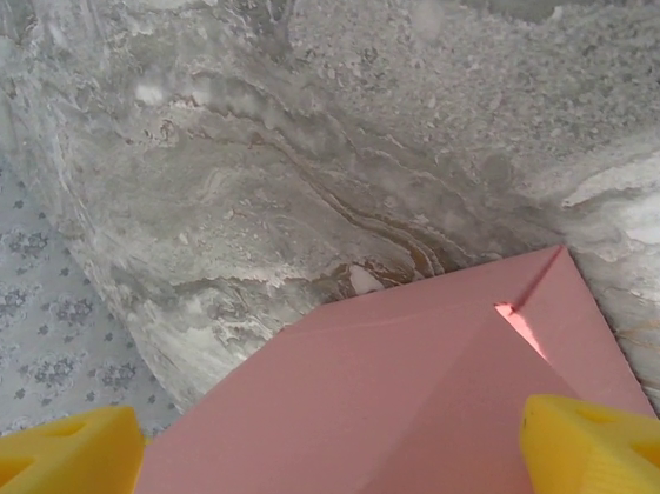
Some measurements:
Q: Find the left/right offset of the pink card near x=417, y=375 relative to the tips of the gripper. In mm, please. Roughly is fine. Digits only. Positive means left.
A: -24
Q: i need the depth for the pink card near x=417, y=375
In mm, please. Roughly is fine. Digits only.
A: 121
